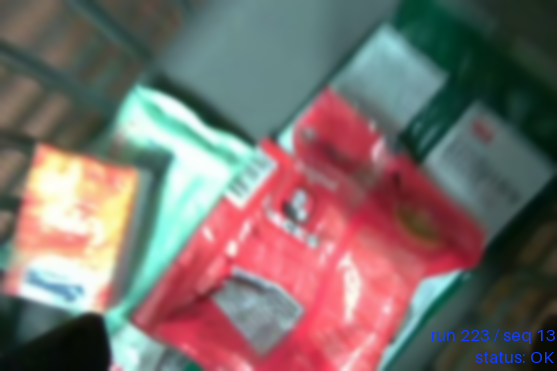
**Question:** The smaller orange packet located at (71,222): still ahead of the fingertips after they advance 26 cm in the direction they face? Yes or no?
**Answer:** No

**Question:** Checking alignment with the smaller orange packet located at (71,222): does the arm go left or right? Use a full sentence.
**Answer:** Horizontally, the smaller orange packet located at (71,222) is offset from the gripper to the left.

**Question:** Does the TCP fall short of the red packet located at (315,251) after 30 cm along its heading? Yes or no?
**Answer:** No

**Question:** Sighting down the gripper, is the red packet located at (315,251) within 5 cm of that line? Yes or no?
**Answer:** No

